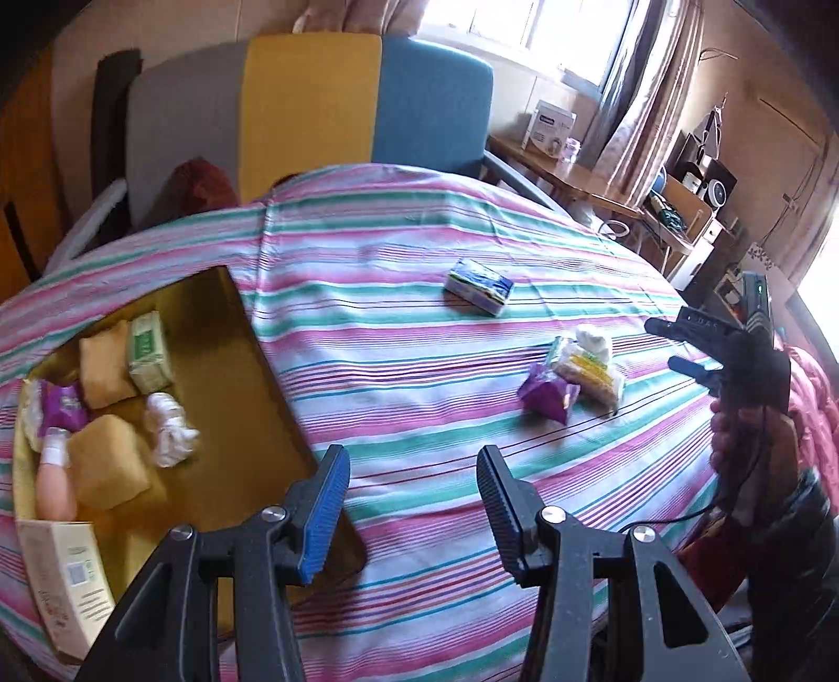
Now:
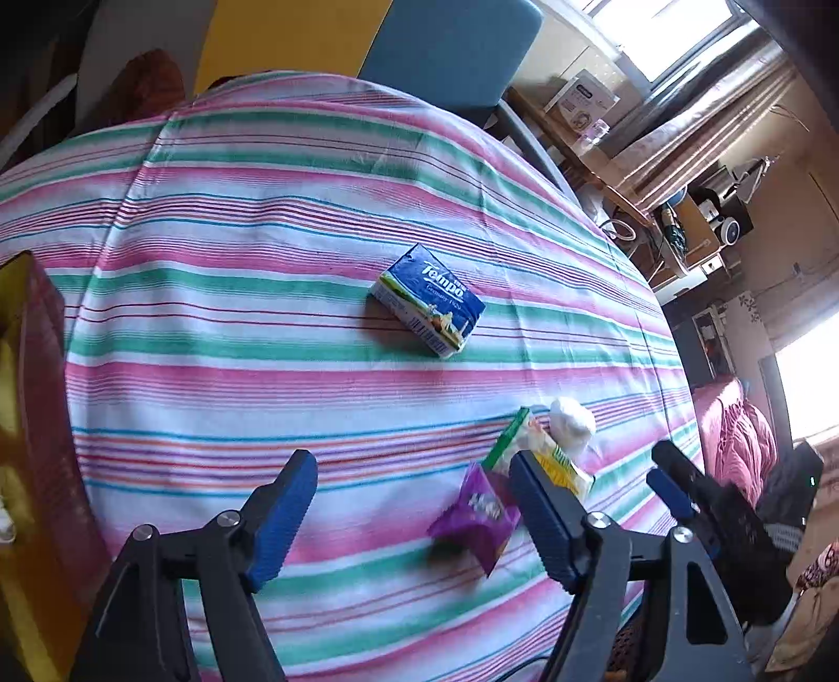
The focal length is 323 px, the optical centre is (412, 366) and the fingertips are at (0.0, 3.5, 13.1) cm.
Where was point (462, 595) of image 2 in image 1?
[554, 450]
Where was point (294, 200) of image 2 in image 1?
[380, 245]
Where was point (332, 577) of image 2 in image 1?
[460, 431]
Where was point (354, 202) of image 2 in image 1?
[416, 242]
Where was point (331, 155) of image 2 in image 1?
[392, 217]
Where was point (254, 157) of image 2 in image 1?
[342, 224]
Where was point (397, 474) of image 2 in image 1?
[488, 374]
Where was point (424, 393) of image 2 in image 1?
[491, 334]
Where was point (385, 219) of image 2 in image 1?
[438, 250]
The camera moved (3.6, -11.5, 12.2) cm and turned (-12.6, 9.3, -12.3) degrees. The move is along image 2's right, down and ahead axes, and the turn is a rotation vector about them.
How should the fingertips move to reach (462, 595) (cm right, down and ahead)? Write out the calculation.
Match in image 1: (554, 450)
Lens distortion: too large to triangulate
Estimated depth ≈ 17.3 cm
Right of the camera ≈ 3.3 cm
Down from the camera ≈ 15.2 cm
Offset = (right, down, depth) - fingertips = (3.3, 15.2, 17.3) - (0.0, 3.5, 13.1) = (3.3, 11.7, 4.2) cm
Between the fingers? no
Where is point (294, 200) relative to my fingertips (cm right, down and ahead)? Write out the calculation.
Match in image 1: (380, 245)
Lens distortion: too large to triangulate
Estimated depth ≈ 21.7 cm
Right of the camera ≈ -9.3 cm
Down from the camera ≈ -13.0 cm
Offset = (right, down, depth) - fingertips = (-9.3, -13.0, 21.7) - (0.0, 3.5, 13.1) = (-9.3, -16.5, 8.6) cm
Between the fingers? no
